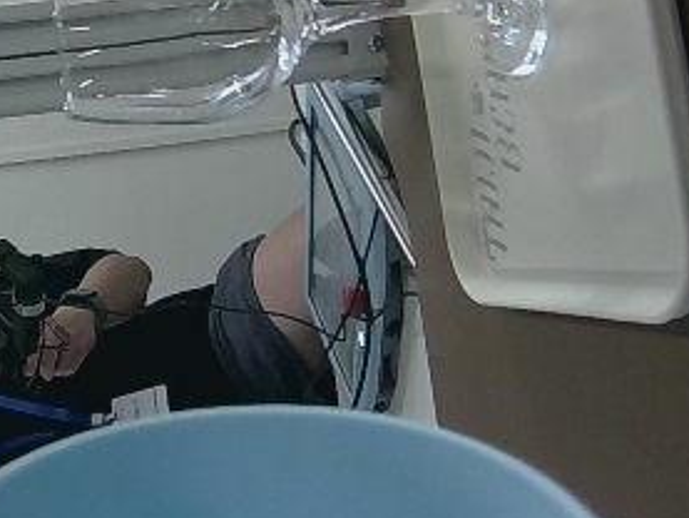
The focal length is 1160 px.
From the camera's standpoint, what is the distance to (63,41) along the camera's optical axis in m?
0.440

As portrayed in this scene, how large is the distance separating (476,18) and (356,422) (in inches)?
13.26

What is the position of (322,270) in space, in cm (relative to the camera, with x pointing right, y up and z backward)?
(-2.5, -1.2, -125.0)

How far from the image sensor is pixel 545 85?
490 millimetres

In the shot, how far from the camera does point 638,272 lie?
17.34 inches

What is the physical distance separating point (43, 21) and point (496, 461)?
0.488m

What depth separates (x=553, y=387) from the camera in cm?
53.5

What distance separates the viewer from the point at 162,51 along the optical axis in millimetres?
438

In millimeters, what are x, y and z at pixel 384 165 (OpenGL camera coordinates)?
(34, 81, -1011)

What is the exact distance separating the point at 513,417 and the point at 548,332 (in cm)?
7.0

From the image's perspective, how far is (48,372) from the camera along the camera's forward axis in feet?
4.875

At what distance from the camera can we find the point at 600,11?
1.431ft

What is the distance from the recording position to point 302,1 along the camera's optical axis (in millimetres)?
469

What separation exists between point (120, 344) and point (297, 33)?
1232mm

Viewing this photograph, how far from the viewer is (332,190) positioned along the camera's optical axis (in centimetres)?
112.4

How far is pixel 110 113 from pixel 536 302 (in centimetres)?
19.5

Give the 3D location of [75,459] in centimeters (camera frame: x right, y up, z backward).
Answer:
(-4.8, -3.6, -20.5)
